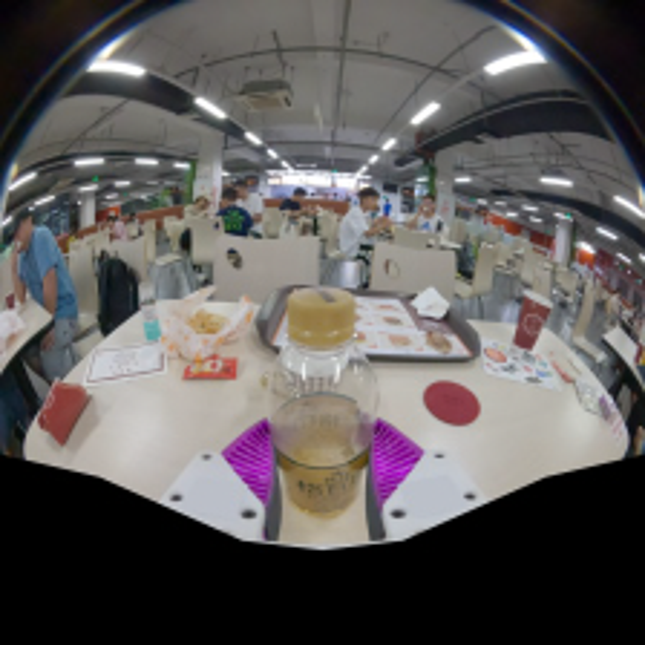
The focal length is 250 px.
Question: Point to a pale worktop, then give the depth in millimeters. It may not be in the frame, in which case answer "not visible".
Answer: <174, 418>, 244 mm

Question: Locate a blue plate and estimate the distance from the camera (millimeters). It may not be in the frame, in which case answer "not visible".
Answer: not visible

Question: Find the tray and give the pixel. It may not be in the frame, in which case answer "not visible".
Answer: <404, 332>

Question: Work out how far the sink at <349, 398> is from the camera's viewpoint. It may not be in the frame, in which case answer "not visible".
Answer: not visible

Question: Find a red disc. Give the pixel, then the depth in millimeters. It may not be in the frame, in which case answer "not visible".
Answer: <453, 404>, 302 mm

